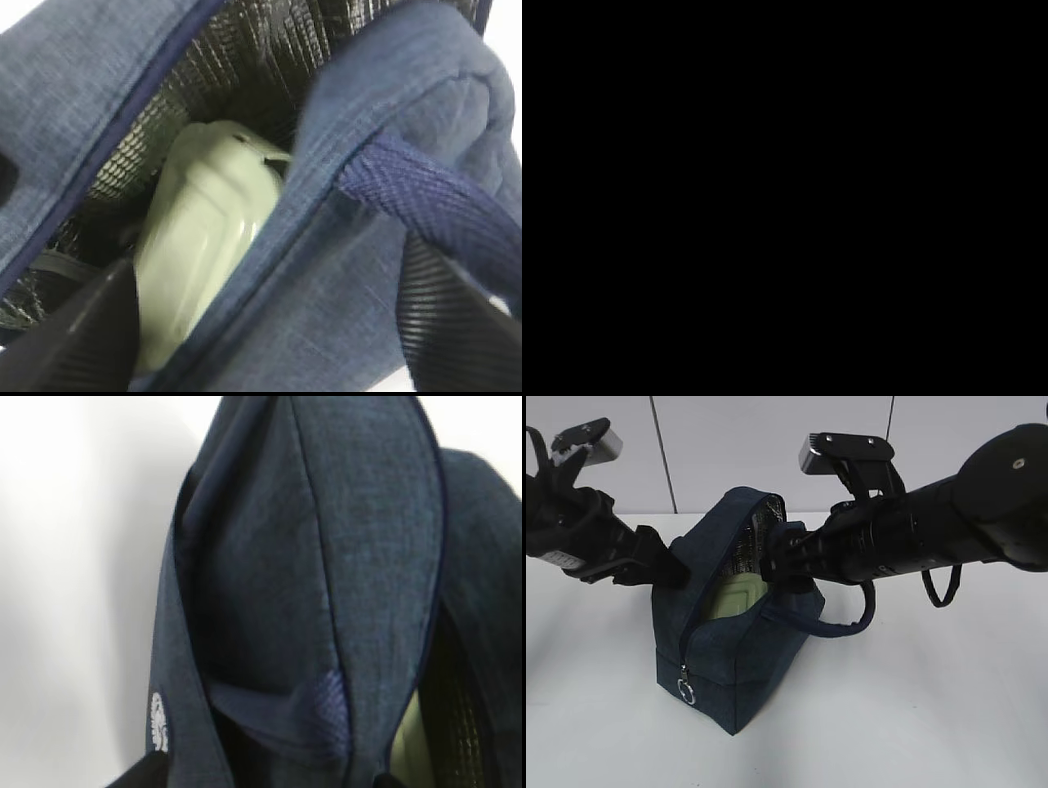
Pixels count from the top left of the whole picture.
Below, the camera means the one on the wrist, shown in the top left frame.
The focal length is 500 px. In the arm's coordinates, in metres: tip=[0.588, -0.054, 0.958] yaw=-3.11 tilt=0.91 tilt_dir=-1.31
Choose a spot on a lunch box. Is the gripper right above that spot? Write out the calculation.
Lunch box: at (207, 232)
Spot straight below the gripper: (270, 287)
Offset right in the picture ~ -0.039 m
Offset up in the picture ~ 0.036 m
Picture right, in the arm's axes = (cos(yaw), sin(yaw)) = (cos(-3.11), sin(-3.11)) = (-1.000, -0.032)
Picture up, in the arm's axes = (-sin(yaw), cos(yaw)) = (0.032, -1.000)
Move = offset right * picture right + offset up * picture up = -0.039 * (-1.000, -0.032) + 0.036 * (0.032, -1.000) = (0.040, -0.035) m
New position = tip + move = (0.588, -0.054) + (0.040, -0.035) = (0.628, -0.089) m
Length of the move = sqrt(0.040**2 + (-0.035)**2) = 0.053 m
Lined up (within 0.02 m)? 0.053 >= 0.02, so no
